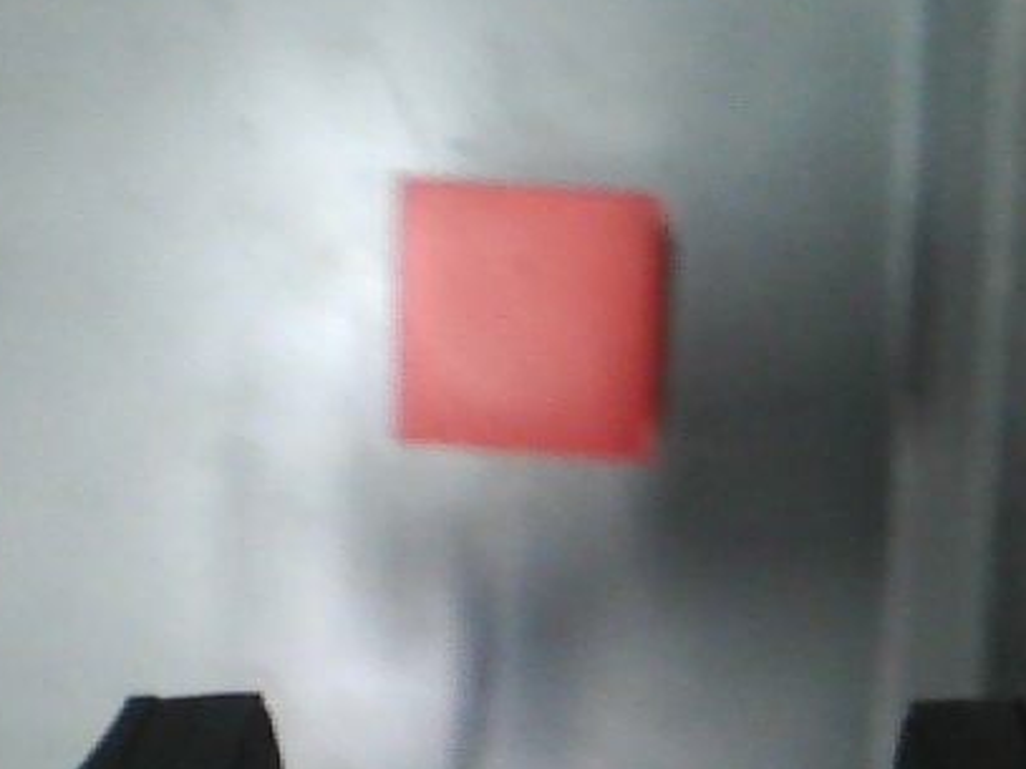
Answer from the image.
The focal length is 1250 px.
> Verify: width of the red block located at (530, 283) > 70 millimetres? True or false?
False.
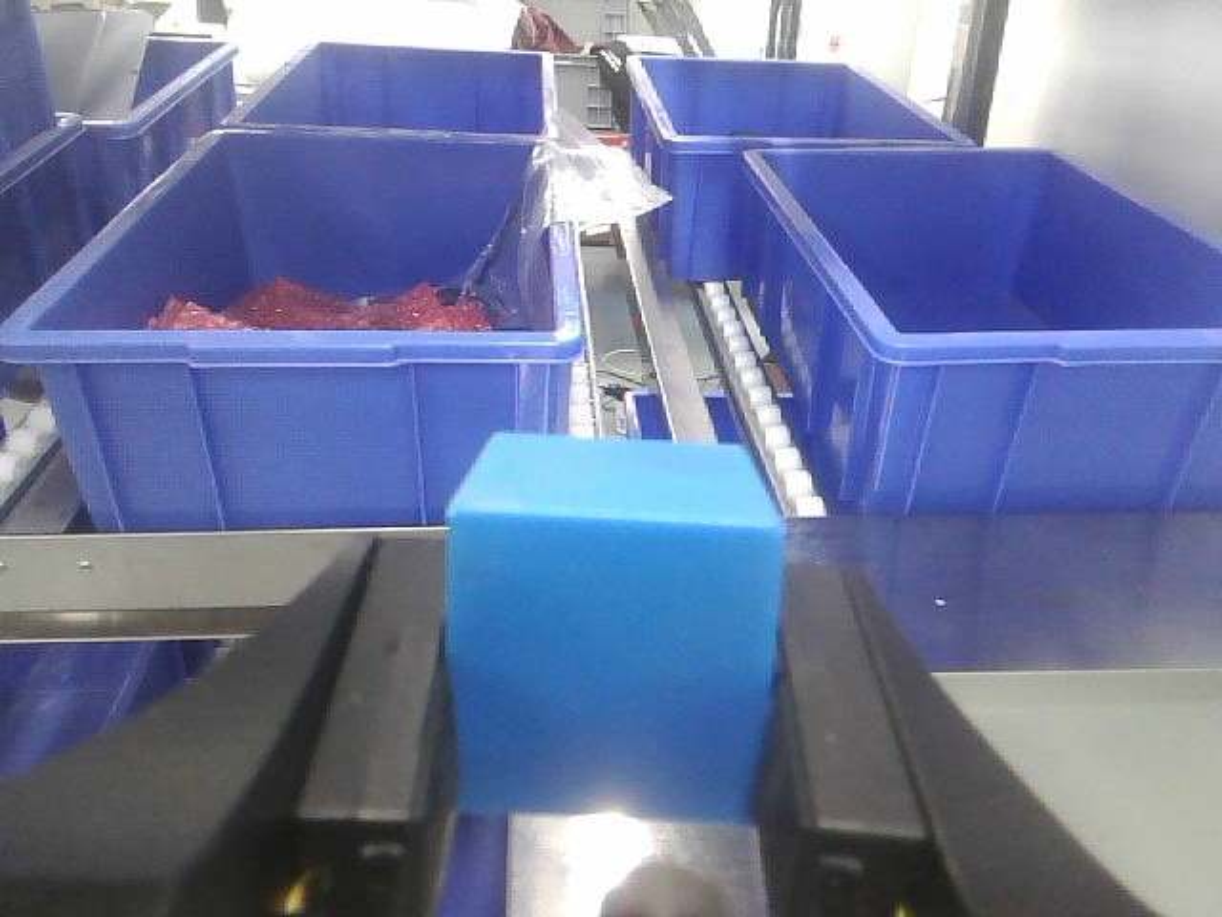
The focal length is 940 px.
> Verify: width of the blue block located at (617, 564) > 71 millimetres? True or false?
False.
